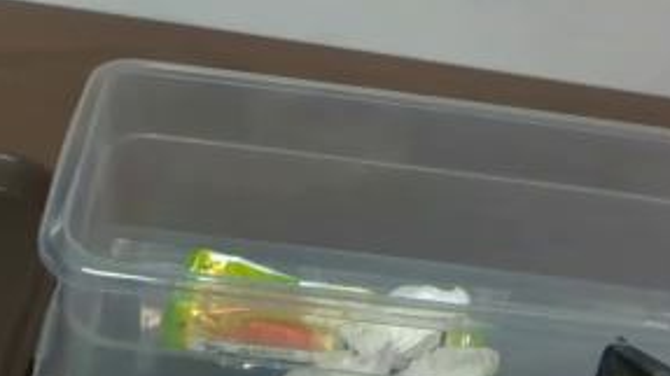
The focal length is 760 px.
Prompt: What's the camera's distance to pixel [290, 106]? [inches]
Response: Around 12.6 inches

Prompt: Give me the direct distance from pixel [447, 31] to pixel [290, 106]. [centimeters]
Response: Around 33.8 centimeters

